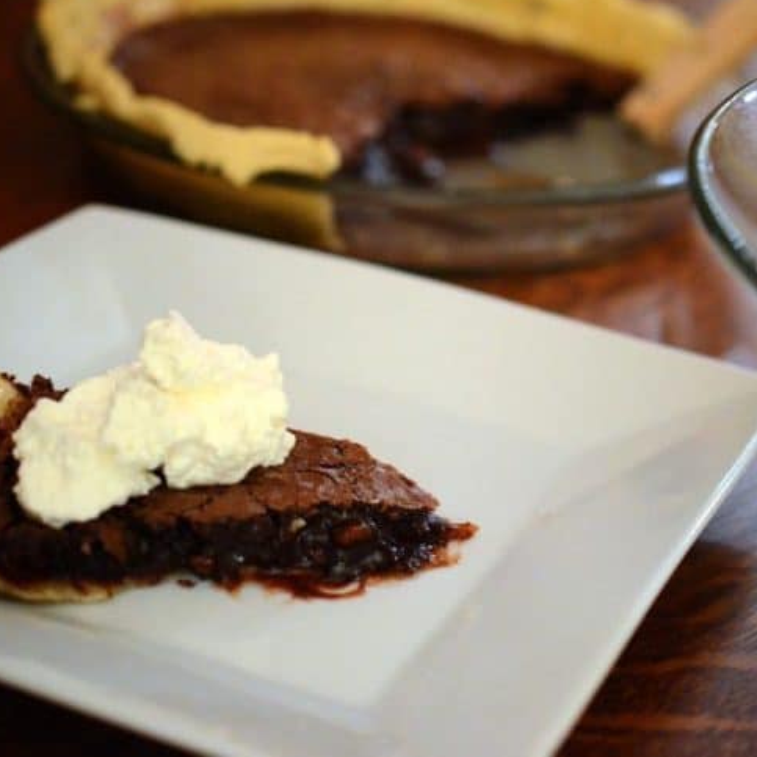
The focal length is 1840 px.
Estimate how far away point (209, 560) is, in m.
0.442
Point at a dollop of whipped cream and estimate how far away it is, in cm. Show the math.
Location: (151, 425)
Edge pixels: (19, 475), (279, 381)
Size in pixels = √((279 - 19)² + (475 - 381)²) = 276 px
True size ≈ 6.7 cm
Distance from the camera = focal length · true size / size in pixels = 1840 · 6.7 / 276 = 44.7 cm
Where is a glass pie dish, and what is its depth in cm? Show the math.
Location: (419, 217)
Edge pixels: (38, 94), (682, 217)
Size in pixels = √((682 - 38)² + (217 - 94)²) = 656 px
True size ≈ 21.0 cm
Distance from the camera = focal length · true size / size in pixels = 1840 · 21.0 / 656 = 58.9 cm
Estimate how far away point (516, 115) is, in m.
0.755
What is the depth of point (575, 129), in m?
0.742
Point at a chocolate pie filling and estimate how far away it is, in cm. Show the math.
Location: (365, 80)
Edge pixels: (112, 57), (610, 104)
Size in pixels = √((610 - 112)² + (104 - 57)²) = 500 px
True size ≈ 19.7 cm
Distance from the camera = focal length · true size / size in pixels = 1840 · 19.7 / 500 = 72.5 cm
